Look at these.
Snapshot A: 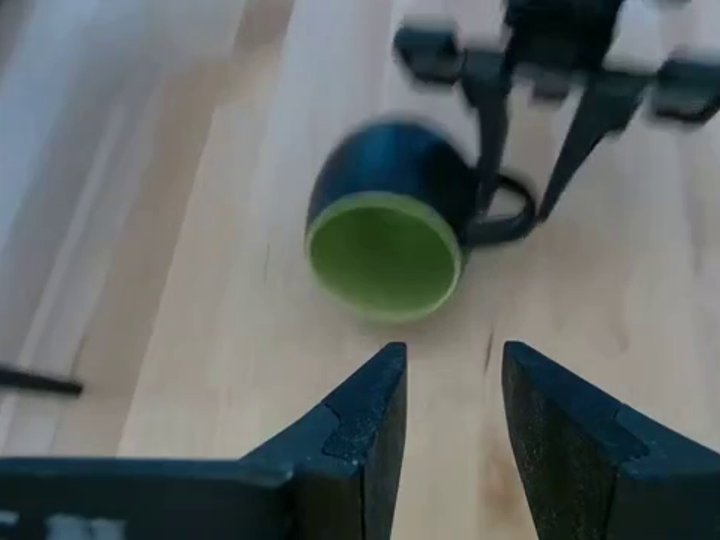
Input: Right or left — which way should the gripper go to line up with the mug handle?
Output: right
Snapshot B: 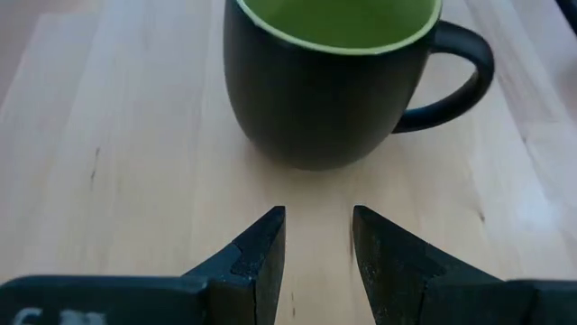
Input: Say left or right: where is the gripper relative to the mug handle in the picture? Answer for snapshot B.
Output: left
